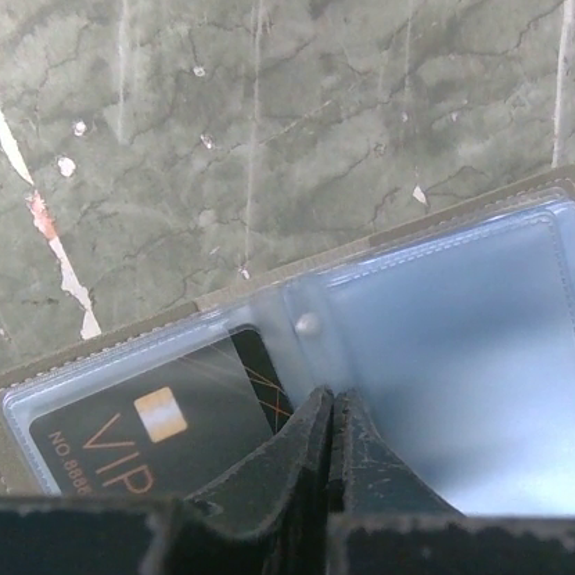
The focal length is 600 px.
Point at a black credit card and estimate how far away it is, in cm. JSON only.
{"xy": [151, 437], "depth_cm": 13.4}
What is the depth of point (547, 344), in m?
0.143
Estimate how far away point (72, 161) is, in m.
0.131
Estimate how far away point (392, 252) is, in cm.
14.1
